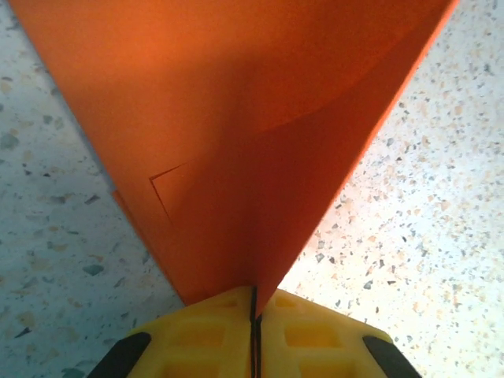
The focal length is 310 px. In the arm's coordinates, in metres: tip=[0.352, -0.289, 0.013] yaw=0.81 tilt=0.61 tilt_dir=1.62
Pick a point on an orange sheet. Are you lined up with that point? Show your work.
Orange sheet: pixel (230, 114)
Going straight down, the gripper lands at: (252, 297)
Error right in the image ≈ -0.009 m
Error up in the image ≈ 0.055 m
Image right, in the arm's axes = (cos(yaw), sin(yaw)) = (cos(0.81), sin(0.81)) = (0.689, 0.724)
Image up, in the arm's axes = (-sin(yaw), cos(yaw)) = (-0.724, 0.689)
Move = error right × image right + error up × image up = -0.009 × (0.689, 0.724) + 0.055 × (-0.724, 0.689) = (-0.046, 0.031) m
New position = tip + move = (0.352, -0.289) + (-0.046, 0.031) = (0.306, -0.258) m
Length of the move = √((-0.046)² + 0.031²) = 0.055 m
Lined up (within 0.02 m)? 0.055 ≥ 0.02, so no
